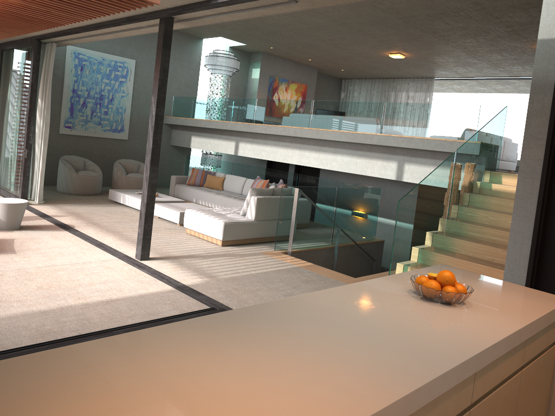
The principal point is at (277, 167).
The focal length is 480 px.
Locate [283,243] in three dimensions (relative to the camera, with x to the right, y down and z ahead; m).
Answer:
(0.09, 1.15, 7.28)

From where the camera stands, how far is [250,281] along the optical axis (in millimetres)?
5476

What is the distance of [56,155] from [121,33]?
523 cm

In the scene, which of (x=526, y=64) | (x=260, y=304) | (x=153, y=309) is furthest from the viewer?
(x=526, y=64)

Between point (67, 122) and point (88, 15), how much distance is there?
21.6 feet

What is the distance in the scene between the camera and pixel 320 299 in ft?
7.41

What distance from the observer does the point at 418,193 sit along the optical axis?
5705mm

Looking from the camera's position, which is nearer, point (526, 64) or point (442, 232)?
point (442, 232)

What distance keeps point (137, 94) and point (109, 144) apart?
150cm

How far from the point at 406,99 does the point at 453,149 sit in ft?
30.8

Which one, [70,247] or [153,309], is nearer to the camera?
[153,309]

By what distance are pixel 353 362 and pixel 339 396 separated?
243 mm

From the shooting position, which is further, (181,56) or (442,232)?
(181,56)

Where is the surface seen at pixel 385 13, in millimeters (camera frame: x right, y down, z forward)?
(2062, -2953, 9178)

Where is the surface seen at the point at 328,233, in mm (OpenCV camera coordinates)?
(862, 1101, 8060)

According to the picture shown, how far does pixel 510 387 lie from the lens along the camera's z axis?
2.24m

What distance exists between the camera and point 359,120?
28.9ft

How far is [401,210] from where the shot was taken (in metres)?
5.47

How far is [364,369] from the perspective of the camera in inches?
62.4

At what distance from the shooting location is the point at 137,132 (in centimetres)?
1258

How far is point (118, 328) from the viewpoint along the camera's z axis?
12.4ft

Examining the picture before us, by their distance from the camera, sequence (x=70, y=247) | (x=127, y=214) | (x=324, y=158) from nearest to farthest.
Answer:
(x=70, y=247) → (x=127, y=214) → (x=324, y=158)

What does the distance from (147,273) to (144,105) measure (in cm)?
804
